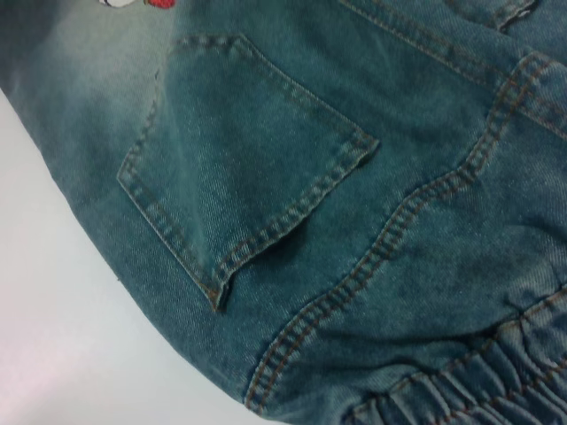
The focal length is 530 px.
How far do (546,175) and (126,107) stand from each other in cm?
22.7

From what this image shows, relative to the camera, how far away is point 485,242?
21.4 cm

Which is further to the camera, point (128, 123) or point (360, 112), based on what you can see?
point (128, 123)

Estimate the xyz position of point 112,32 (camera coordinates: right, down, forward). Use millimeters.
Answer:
(-114, -117, 347)

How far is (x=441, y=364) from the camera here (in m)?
0.22

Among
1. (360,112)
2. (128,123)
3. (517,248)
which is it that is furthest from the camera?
(128,123)

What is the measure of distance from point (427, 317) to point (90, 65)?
259 mm

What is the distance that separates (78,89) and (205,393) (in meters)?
0.21

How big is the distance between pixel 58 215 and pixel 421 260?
8.30 inches

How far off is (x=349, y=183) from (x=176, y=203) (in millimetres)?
90

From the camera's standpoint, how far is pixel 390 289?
0.22 metres

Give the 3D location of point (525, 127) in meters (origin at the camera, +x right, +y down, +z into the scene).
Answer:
(0.095, -0.035, 0.218)

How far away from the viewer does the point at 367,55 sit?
25.8 cm

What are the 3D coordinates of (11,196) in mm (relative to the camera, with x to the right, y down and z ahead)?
(-171, -11, 334)

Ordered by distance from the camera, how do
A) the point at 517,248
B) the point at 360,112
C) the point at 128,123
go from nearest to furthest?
the point at 517,248
the point at 360,112
the point at 128,123

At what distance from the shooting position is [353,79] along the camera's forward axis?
0.848 feet

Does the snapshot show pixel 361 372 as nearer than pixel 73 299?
Yes

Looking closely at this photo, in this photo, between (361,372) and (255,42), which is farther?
(255,42)

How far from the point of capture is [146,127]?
302 millimetres

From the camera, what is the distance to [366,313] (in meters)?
0.22

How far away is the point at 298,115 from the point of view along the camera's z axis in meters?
0.27

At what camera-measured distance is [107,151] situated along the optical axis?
310 mm

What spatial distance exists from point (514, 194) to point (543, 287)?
0.124 feet
